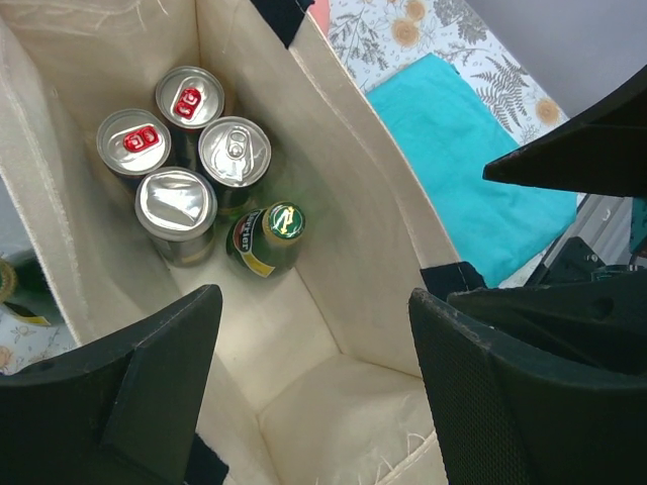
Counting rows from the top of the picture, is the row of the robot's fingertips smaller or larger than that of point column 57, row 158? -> larger
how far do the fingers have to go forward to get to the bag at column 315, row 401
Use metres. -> 0.026 m
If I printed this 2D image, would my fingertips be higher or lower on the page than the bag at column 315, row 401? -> higher
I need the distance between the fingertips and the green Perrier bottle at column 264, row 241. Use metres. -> 0.136 m
